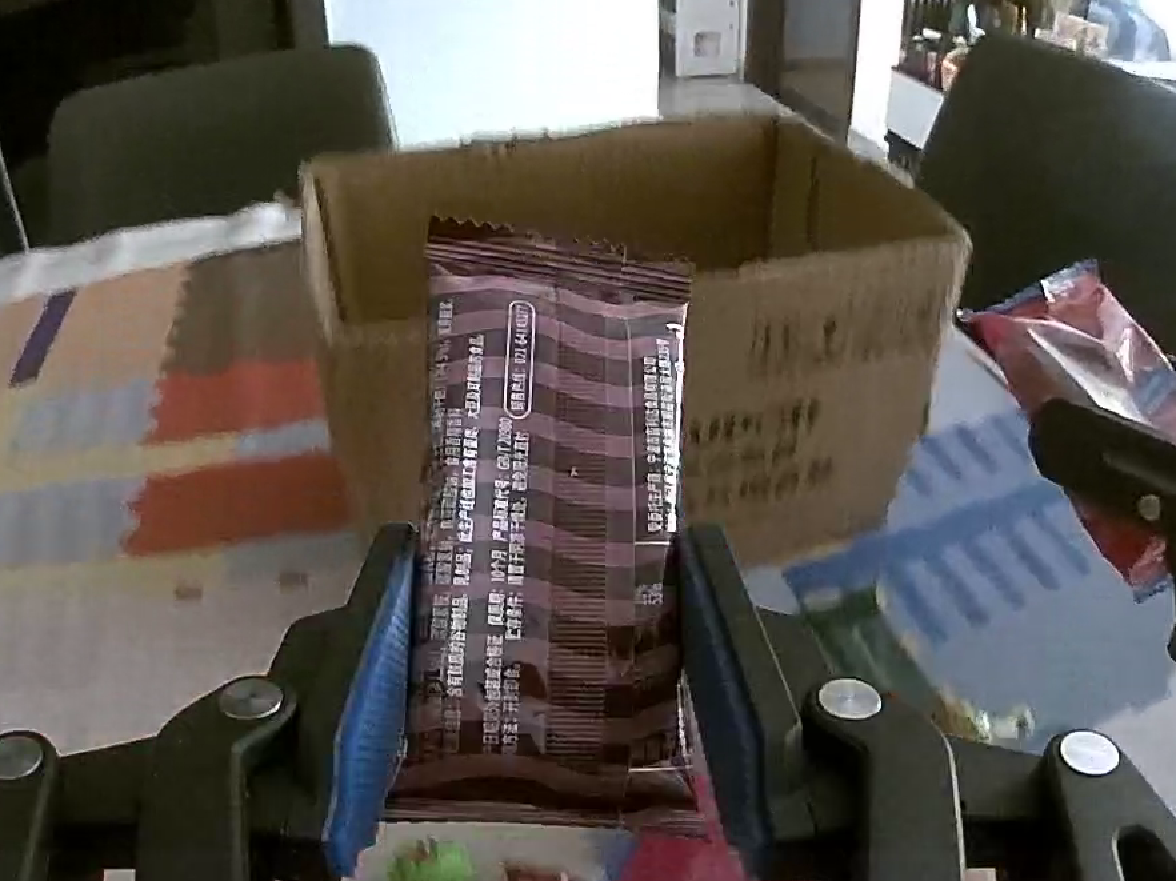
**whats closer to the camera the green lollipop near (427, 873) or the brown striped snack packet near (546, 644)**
the brown striped snack packet

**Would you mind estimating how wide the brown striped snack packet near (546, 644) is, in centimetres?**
3.6 centimetres

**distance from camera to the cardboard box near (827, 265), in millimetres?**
252 millimetres

